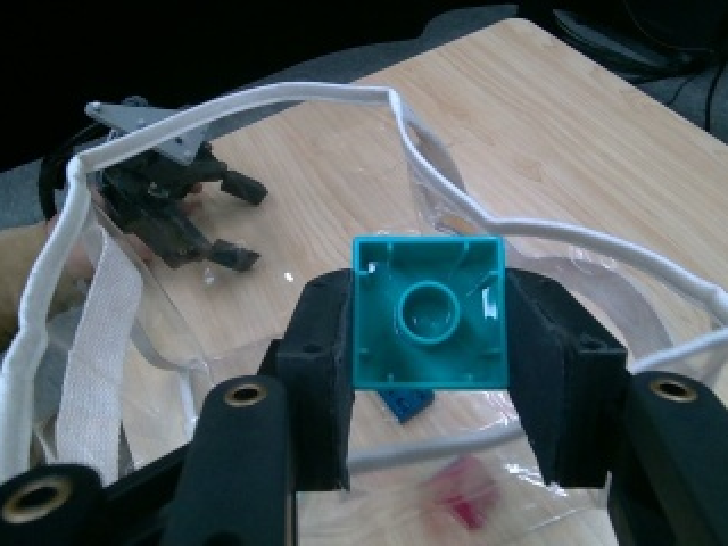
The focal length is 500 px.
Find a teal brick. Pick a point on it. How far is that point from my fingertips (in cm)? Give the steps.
Where the fingertips would meet: pixel (425, 302), depth ≈ 11.2 cm
Teal brick: pixel (428, 315), depth ≈ 11.0 cm
Ahead = object depth − fingertip depth = 11.0 − 11.2 = -0.2 cm
Right of the fingertips ≈ 0.1 cm
Down from the fingertips ≈ 0.3 cm
Distance = √(ahead² + right² + down²) = √((-0.2)² + 0.1² + 0.3²) = 0.4 cm
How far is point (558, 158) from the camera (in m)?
0.494
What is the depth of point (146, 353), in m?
0.319
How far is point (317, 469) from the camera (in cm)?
7.6
